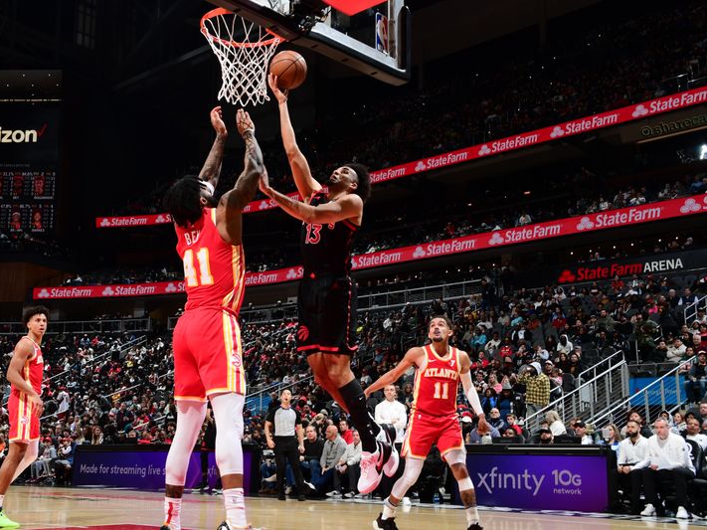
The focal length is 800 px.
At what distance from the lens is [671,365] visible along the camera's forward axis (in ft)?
54.3

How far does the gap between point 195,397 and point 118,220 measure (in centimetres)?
3254

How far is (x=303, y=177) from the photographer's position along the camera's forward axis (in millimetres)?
5886

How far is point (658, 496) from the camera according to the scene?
10624 millimetres

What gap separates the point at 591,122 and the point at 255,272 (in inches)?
571

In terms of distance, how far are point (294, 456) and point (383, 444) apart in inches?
288

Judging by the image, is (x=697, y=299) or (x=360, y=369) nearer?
(x=697, y=299)

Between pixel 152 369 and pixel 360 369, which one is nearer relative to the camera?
pixel 360 369

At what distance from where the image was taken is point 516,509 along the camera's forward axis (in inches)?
442

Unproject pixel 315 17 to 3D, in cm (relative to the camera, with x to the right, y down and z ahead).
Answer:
(-37, -243, 782)

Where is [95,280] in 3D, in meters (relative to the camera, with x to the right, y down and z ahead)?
(-11.56, 0.71, 35.60)

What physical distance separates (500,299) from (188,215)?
19.6 metres

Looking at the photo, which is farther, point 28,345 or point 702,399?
point 702,399

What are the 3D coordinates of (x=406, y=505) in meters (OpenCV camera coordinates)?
(0.76, 3.49, 11.54)

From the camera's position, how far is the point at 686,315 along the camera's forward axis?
1911 cm

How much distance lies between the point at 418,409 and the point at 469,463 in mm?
5011

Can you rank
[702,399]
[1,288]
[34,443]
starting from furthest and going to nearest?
[1,288]
[702,399]
[34,443]

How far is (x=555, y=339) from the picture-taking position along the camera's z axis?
19880 millimetres

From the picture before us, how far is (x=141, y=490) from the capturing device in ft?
51.4

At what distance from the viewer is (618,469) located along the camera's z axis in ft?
35.8

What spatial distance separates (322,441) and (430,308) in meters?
11.3

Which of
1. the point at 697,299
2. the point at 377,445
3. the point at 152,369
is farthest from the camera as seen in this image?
the point at 152,369

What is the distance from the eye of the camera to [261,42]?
9.26 meters
